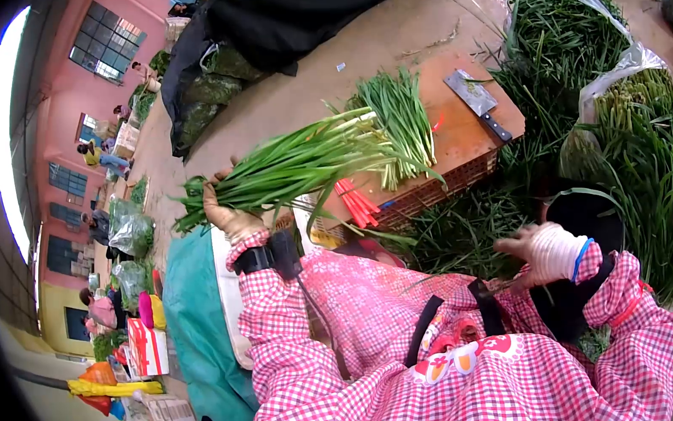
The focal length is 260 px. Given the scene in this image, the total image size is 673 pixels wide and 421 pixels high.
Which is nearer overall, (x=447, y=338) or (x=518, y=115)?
(x=447, y=338)

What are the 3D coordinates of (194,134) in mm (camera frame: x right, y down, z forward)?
(-1184, -595, 1856)

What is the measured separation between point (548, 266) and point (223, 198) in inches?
19.29

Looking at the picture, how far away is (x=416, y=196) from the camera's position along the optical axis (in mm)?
691

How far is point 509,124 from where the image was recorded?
0.498 meters

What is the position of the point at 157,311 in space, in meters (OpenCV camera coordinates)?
(-1.587, 0.881, 1.760)

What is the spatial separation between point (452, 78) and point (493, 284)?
1.848 ft

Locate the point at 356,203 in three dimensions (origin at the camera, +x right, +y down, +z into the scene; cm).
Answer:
(5.1, -1.8, 66.8)

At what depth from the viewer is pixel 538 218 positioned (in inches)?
23.53

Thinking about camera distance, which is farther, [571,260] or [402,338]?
[402,338]

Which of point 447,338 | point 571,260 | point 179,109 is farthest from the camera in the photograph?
point 179,109

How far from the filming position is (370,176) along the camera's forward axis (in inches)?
27.24

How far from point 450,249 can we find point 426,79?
0.514m

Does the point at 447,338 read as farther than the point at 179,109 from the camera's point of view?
No

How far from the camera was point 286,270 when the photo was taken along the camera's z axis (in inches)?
14.54

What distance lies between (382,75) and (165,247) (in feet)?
6.907

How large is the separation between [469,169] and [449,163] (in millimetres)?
120

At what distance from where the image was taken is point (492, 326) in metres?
0.362

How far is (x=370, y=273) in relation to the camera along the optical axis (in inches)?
22.12

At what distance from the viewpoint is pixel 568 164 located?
0.445 meters

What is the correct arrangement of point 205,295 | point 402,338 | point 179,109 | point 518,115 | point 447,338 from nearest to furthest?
point 447,338 < point 402,338 < point 518,115 < point 205,295 < point 179,109

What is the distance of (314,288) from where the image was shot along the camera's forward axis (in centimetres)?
51.6

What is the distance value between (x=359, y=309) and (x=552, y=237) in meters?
0.366
